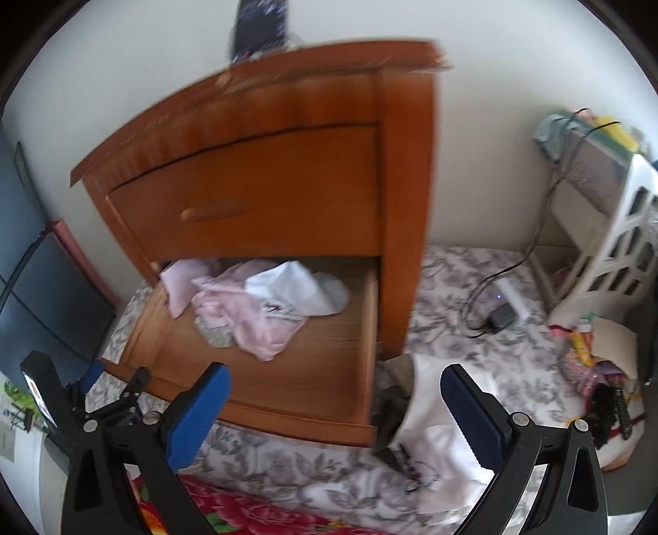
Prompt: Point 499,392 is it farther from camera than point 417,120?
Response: yes

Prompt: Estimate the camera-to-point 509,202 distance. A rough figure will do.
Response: 530mm

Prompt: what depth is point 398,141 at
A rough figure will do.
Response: 175mm

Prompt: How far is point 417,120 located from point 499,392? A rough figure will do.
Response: 485mm

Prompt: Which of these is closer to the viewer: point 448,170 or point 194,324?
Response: point 194,324

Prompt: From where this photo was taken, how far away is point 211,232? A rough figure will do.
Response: 285mm

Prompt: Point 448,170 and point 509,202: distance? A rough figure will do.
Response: 201mm

